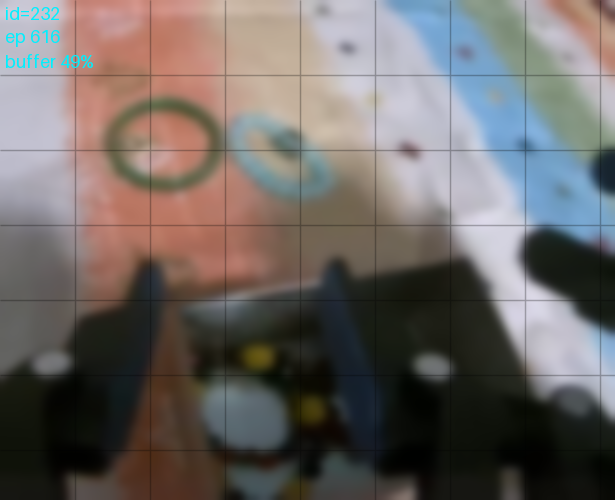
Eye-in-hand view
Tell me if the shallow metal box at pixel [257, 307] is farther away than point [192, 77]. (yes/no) no
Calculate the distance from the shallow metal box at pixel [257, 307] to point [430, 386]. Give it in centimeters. about 13.0 cm
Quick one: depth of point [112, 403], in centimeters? about 7.3 cm
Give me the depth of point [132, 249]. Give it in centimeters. about 25.5 cm
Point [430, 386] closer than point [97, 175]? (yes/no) yes
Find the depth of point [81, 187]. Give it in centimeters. about 26.2 cm
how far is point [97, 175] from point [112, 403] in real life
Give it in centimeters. about 22.8 cm
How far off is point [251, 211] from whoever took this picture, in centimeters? about 29.2 cm
